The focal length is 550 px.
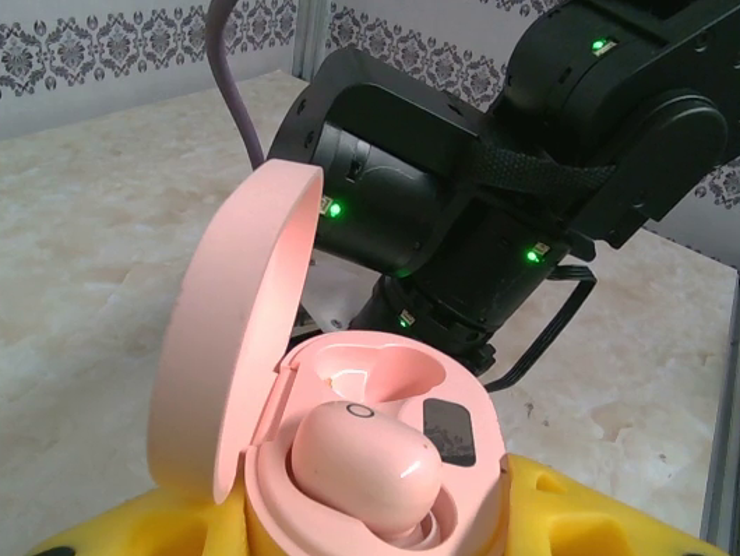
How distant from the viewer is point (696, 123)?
17.0 cm

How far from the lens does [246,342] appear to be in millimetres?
65

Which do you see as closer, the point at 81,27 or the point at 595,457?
the point at 595,457

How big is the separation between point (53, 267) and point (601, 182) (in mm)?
413

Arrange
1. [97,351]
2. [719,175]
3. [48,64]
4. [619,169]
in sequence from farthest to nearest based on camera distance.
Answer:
[719,175] → [48,64] → [97,351] → [619,169]

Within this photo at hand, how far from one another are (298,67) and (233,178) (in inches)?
16.14

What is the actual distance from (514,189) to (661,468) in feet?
0.982

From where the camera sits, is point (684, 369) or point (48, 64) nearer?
point (684, 369)

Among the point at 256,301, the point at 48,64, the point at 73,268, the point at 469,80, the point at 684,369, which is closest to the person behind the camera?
the point at 256,301

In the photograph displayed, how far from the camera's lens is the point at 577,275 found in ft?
0.820

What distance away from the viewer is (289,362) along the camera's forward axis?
0.096 m

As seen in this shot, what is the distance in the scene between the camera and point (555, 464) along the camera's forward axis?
37.0 centimetres

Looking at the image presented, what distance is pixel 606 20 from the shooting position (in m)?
0.194

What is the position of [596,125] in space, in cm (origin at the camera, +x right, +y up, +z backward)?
(7.3, 4.9, -17.8)

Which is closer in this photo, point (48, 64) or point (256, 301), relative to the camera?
point (256, 301)

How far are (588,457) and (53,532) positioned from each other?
333 mm

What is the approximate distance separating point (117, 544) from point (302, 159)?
0.143 meters

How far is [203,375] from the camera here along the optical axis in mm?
63

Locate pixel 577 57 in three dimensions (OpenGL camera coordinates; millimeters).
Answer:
(71, 76, -190)

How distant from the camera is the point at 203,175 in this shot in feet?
1.923

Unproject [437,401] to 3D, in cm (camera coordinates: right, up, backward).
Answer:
(1.2, -2.1, -9.4)

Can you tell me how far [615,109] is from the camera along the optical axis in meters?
0.175

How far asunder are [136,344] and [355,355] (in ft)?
1.073
